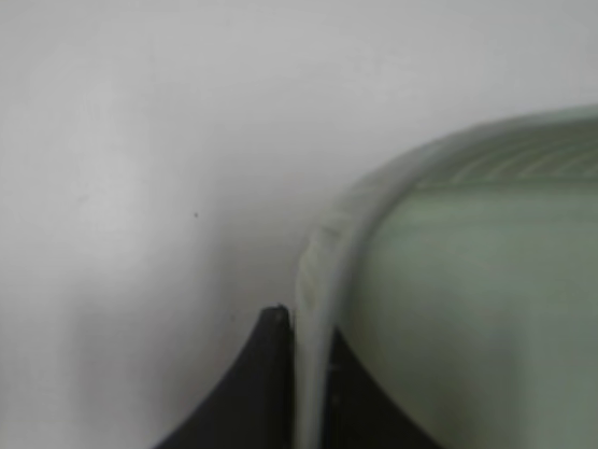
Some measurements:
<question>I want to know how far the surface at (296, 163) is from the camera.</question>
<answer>21 centimeters</answer>
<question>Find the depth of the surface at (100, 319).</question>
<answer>20 centimeters</answer>
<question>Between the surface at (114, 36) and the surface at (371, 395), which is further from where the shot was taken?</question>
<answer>the surface at (114, 36)</answer>
